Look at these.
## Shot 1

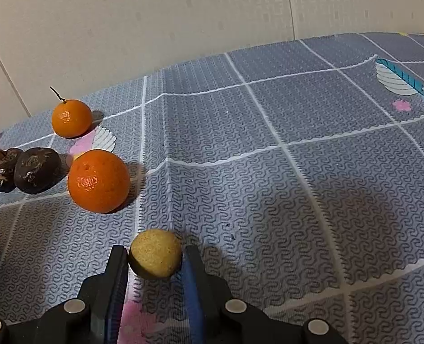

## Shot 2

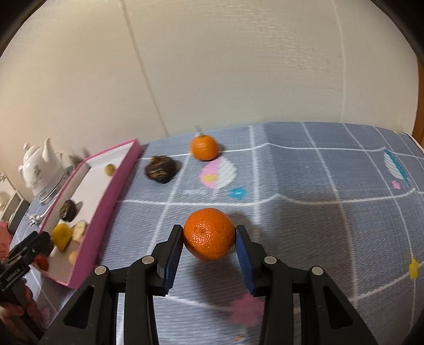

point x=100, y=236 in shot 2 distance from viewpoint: 16.9cm
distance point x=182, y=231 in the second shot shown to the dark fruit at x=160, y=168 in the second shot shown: 12.5cm
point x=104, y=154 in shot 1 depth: 15.5cm
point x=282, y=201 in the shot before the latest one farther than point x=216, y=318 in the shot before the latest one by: 7.7cm
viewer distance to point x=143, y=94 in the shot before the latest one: 28.0cm
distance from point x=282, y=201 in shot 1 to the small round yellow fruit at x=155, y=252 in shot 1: 7.6cm
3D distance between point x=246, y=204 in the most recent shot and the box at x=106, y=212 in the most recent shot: 18.2cm
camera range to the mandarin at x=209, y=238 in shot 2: 10.2cm
